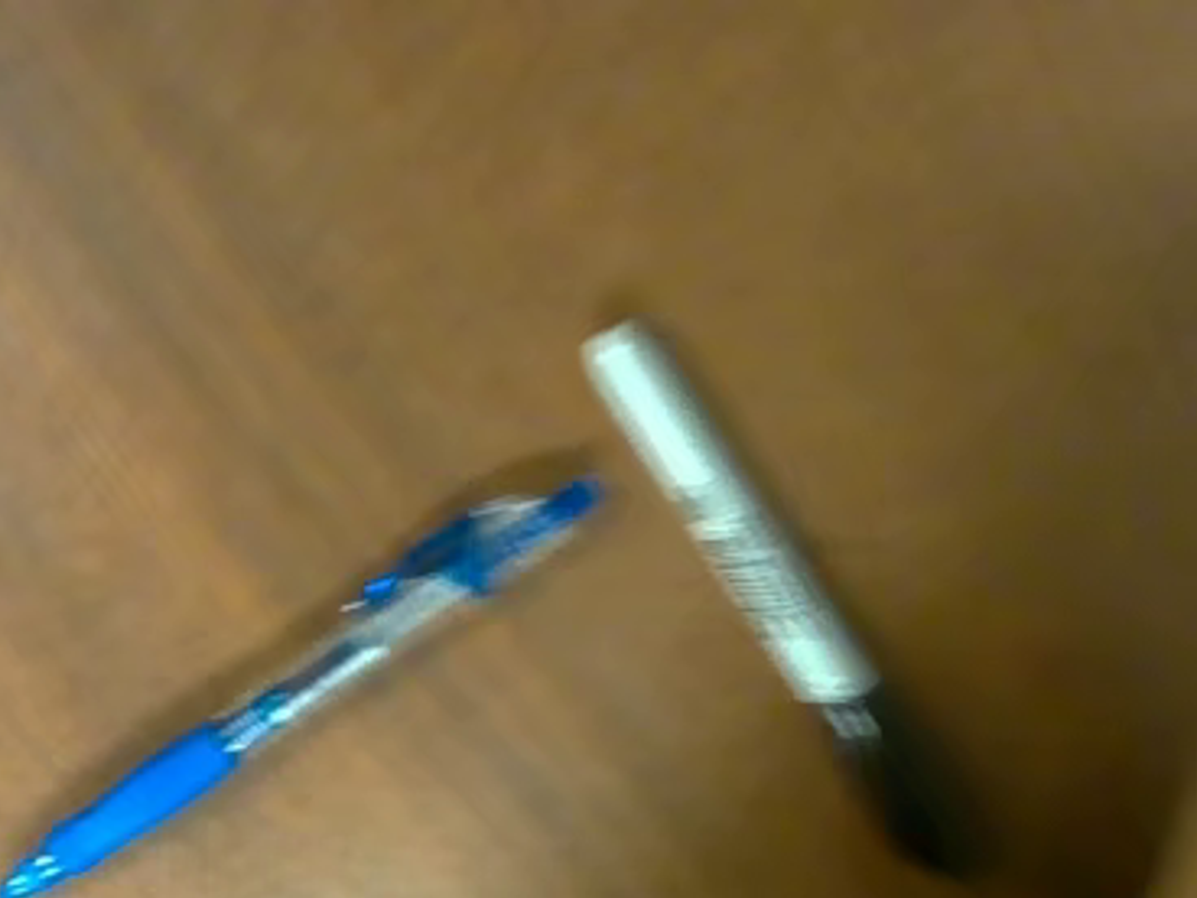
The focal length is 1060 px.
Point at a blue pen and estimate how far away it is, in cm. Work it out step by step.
Location: (512, 531)
Endpoints: (4, 882), (583, 478)
Span in pixels = sqrt((583 - 4)^2 + (882 - 478)^2) = 706 px
True span: about 14.4 cm
Depth = focal length * true span / span in pixels = 1060 * 14.4 / 706 = 21.6 cm
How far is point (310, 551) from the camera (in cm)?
21.4
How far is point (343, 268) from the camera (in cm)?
20.7
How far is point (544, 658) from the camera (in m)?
0.22
